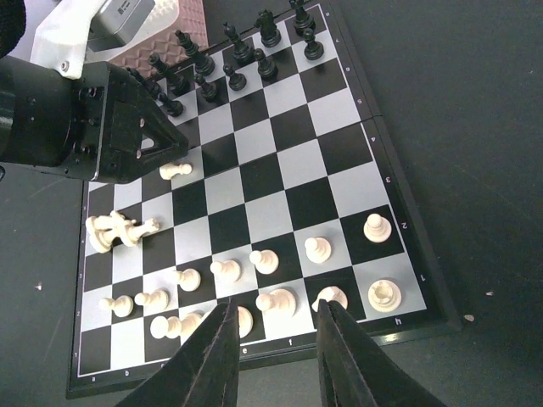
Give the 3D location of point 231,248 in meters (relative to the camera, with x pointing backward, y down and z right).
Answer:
(-0.237, 0.032, -0.026)

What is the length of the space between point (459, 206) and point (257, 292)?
0.138 m

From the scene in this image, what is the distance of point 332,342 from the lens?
7.6 cm

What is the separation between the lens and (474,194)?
203 millimetres

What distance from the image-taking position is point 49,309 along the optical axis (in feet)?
1.010

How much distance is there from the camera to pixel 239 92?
283 mm

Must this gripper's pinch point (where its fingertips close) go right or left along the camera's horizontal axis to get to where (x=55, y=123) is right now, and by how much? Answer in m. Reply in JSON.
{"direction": "left", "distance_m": 0.117}

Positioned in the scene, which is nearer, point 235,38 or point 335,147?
point 335,147

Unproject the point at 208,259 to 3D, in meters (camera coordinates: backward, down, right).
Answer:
(-0.241, 0.040, -0.043)

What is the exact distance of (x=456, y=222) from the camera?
20.2 centimetres

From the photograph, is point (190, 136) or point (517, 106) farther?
point (190, 136)

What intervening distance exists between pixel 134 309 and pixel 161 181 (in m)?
0.106

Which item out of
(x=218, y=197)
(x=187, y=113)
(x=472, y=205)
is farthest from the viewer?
(x=187, y=113)

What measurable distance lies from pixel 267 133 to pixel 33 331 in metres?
0.284

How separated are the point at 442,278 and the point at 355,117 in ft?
0.394

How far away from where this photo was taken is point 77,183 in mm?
351

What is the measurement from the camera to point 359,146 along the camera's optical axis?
0.741 ft

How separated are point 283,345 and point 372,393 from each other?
16.0 centimetres

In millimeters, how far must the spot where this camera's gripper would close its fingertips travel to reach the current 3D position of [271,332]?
120

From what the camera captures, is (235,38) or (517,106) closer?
(517,106)

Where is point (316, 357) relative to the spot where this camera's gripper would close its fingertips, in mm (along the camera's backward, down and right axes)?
(-100, 57, 26)

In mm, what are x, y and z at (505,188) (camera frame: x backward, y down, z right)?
(-198, -10, 143)

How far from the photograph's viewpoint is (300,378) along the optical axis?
0.677ft

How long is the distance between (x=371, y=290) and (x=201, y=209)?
0.138 metres

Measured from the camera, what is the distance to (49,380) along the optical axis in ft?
0.921

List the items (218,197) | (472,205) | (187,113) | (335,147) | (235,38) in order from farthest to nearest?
(187,113) → (235,38) → (218,197) → (335,147) → (472,205)

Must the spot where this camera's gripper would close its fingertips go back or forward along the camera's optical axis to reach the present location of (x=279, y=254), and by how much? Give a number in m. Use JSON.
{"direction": "forward", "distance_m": 0.126}
